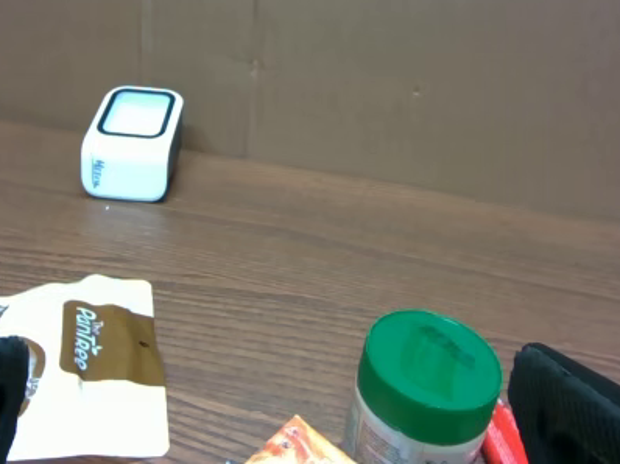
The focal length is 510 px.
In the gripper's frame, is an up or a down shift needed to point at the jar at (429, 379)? It's down in the gripper's frame.
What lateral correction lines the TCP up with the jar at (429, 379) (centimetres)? Estimate: 7.3 centimetres right.
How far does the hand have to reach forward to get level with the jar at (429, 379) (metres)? Approx. 0.105 metres.
